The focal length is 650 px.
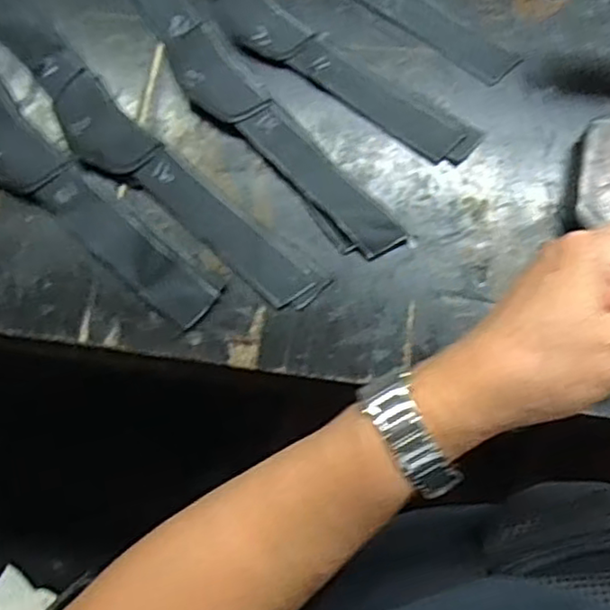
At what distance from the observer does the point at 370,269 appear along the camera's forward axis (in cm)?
37.0

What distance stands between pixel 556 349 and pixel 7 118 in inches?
13.19

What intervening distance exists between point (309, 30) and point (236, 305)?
0.18m

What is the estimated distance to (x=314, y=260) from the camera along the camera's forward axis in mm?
372

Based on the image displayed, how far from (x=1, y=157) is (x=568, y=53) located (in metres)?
0.35

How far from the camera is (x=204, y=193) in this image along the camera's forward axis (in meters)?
0.38

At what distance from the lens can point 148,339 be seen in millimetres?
368

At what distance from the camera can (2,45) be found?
40.8 centimetres

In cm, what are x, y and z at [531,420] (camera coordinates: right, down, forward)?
(9.1, 4.6, 25.7)

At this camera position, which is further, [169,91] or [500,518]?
[169,91]

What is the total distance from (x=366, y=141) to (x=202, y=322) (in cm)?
14.5

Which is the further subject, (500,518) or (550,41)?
(550,41)

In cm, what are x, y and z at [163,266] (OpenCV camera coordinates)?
(-8.0, -2.2, 37.3)

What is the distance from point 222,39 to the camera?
1.300 feet

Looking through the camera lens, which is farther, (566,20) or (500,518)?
(566,20)

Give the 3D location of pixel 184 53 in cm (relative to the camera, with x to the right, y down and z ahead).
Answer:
(-7.3, -15.3, 39.6)

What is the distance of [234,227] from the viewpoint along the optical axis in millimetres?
378

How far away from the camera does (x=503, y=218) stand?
0.37 m

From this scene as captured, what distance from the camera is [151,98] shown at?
0.40m

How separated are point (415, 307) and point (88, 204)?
7.77 inches

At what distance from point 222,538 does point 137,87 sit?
0.882ft
